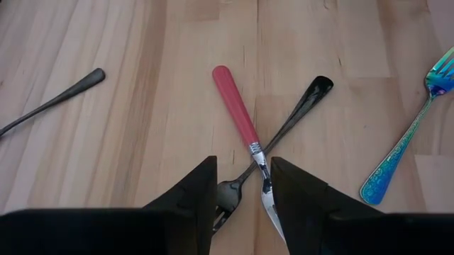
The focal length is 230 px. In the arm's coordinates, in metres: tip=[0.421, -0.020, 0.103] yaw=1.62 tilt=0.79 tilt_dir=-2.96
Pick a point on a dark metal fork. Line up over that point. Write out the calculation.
Dark metal fork: at (229, 187)
Going straight down, the gripper lands at: (256, 200)
Error right in the picture ≈ -0.023 m
Error up in the picture ≈ 0.009 m
Picture right, in the arm's axes = (cos(yaw), sin(yaw)) = (cos(1.62), sin(1.62)) = (-0.049, 0.999)
Picture up, in the arm's axes = (-sin(yaw), cos(yaw)) = (-0.999, -0.049)
Move = error right × picture right + error up × picture up = -0.023 × (-0.049, 0.999) + 0.009 × (-0.999, -0.049) = (-0.008, -0.023) m
Target = tip + move = (0.421, -0.020) + (-0.008, -0.023) = (0.413, -0.043) m
Length of the move = √((-0.008)² + (-0.023)²) = 0.024 m
Lined up before moving (within 0.02 m)? 0.024 ≥ 0.02, so no
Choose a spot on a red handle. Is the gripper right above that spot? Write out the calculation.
Red handle: at (223, 77)
Going straight down, the gripper lands at: (256, 200)
Error right in the picture ≈ -0.028 m
Error up in the picture ≈ 0.126 m
Picture right, in the arm's axes = (cos(yaw), sin(yaw)) = (cos(1.62), sin(1.62)) = (-0.049, 0.999)
Picture up, in the arm's axes = (-sin(yaw), cos(yaw)) = (-0.999, -0.049)
Move = error right × picture right + error up × picture up = -0.028 × (-0.049, 0.999) + 0.126 × (-0.999, -0.049) = (-0.125, -0.034) m
Target = tip + move = (0.421, -0.020) + (-0.125, -0.034) = (0.296, -0.054) m
Length of the move = √((-0.125)² + (-0.034)²) = 0.130 m
Lined up (within 0.02 m)? 0.130 ≥ 0.02, so no
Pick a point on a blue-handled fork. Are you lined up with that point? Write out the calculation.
Blue-handled fork: at (438, 78)
Going straight down, the gripper lands at: (256, 200)
Error right in the picture ≈ 0.179 m
Error up in the picture ≈ 0.106 m
Picture right, in the arm's axes = (cos(yaw), sin(yaw)) = (cos(1.62), sin(1.62)) = (-0.049, 0.999)
Picture up, in the arm's axes = (-sin(yaw), cos(yaw)) = (-0.999, -0.049)
Move = error right × picture right + error up × picture up = 0.179 × (-0.049, 0.999) + 0.106 × (-0.999, -0.049) = (-0.115, 0.174) m
Target = tip + move = (0.421, -0.020) + (-0.115, 0.174) = (0.306, 0.154) m
Length of the move = √((-0.115)² + 0.174²) = 0.209 m
Lined up (within 0.02 m)? 0.209 ≥ 0.02, so no
